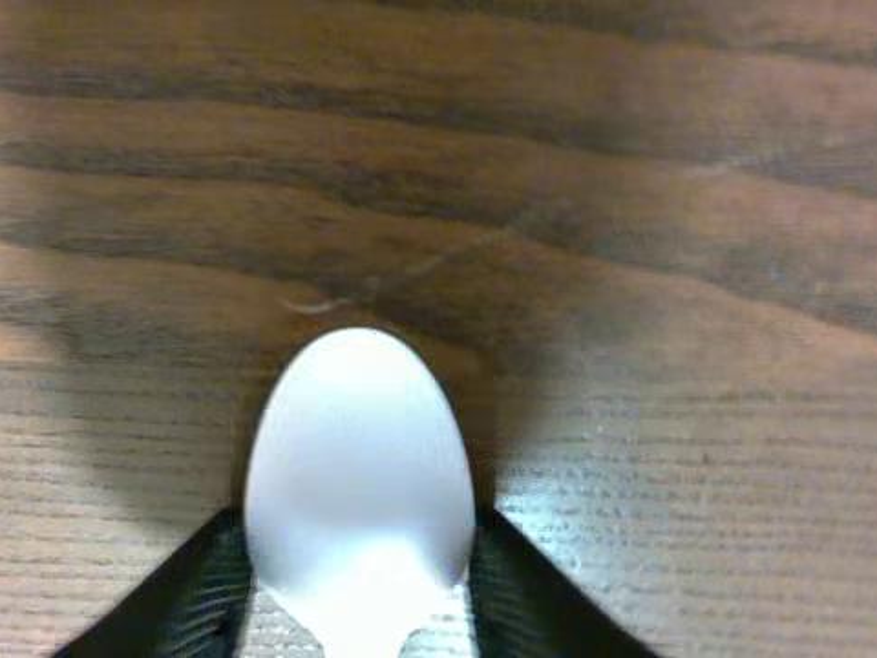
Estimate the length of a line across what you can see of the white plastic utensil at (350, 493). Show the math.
Actual span: about 3.3 cm
Opposite edges: (247, 493), (472, 493)
Span in the image = 472 - 247 = 225 px
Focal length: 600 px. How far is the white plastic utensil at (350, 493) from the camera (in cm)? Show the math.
Depth = focal length * actual span / span in the image = 600 * 3.3 / 225 = 8.8 cm
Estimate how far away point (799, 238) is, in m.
0.08
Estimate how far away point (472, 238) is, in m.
0.08
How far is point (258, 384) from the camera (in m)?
0.09
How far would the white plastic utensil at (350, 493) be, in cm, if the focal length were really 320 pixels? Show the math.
Depth = focal length * actual span / span in the image = 320 * 3.3 / 225 = 4.7 cm
